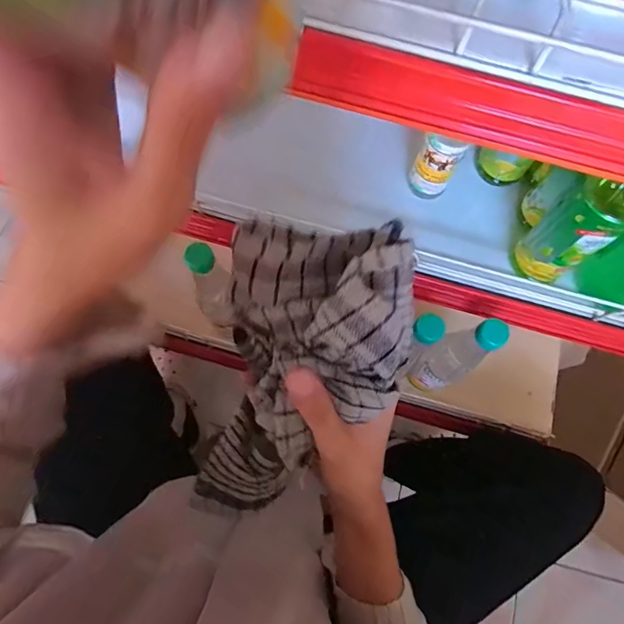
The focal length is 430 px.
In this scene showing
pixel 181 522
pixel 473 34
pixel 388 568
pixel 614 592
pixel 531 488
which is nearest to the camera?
pixel 473 34

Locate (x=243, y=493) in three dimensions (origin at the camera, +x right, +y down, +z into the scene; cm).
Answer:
(-4.0, 10.8, 25.6)

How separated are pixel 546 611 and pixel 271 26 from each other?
1.361 metres

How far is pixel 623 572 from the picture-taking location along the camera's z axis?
99.0cm

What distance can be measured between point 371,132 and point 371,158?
2.7 centimetres

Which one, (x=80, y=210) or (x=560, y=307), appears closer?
(x=80, y=210)

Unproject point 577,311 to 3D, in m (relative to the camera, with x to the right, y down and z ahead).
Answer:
(0.282, -0.001, 0.459)

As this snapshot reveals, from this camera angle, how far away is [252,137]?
0.412 m

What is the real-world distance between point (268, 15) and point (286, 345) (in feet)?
0.514

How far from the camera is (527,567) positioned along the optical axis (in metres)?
0.499

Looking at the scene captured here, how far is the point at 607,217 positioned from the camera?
353mm

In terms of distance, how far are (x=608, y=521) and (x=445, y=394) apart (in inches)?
27.60

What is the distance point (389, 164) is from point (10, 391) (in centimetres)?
40.1

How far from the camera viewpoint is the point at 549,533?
0.506 metres

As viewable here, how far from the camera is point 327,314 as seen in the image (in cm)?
20.3

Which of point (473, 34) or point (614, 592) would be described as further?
point (614, 592)

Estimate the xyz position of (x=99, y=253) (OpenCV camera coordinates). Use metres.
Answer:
(-0.070, -0.019, 0.142)

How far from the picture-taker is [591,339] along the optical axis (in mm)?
474

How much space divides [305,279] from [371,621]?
0.872 ft

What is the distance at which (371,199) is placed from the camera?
1.583ft

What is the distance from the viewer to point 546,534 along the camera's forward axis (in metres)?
0.507

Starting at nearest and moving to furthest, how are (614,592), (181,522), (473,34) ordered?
(473,34) → (181,522) → (614,592)

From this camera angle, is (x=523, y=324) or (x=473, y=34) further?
(x=523, y=324)
